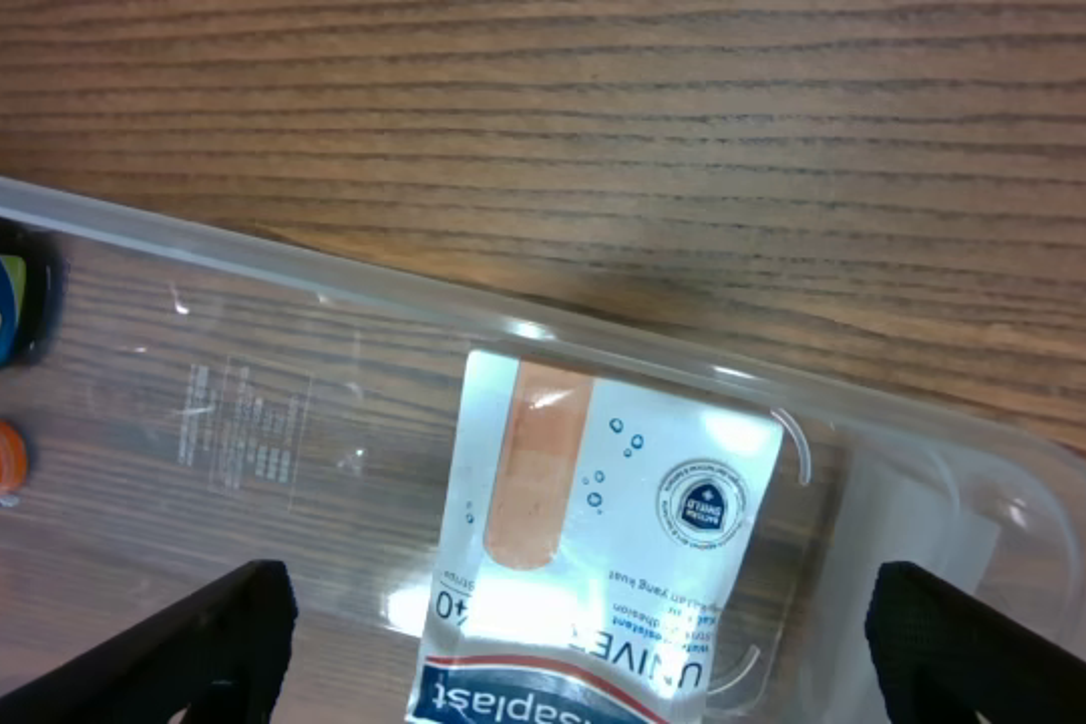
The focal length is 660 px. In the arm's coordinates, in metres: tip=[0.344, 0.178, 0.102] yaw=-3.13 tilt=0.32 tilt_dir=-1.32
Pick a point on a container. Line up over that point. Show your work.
Container: pixel (230, 409)
Spot straight below the gripper: (601, 430)
Offset right in the image ≈ -0.124 m
Offset up in the image ≈ 0.004 m
Image right, in the arm's axes = (cos(yaw), sin(yaw)) = (cos(-3.13), sin(-3.13)) = (-1.000, -0.012)
Image up, in the arm's axes = (-sin(yaw), cos(yaw)) = (0.012, -1.000)
Move = offset right × image right + offset up × image up = -0.124 × (-1.000, -0.012) + 0.004 × (0.012, -1.000) = (0.124, -0.003) m
Goal = tip + move = (0.344, 0.178) + (0.124, -0.003) = (0.468, 0.175) m
Distance to move = √(0.124² + (-0.003)²) = 0.124 m
Lined up before the move (within 0.02 m)? 0.124 ≥ 0.02, so no
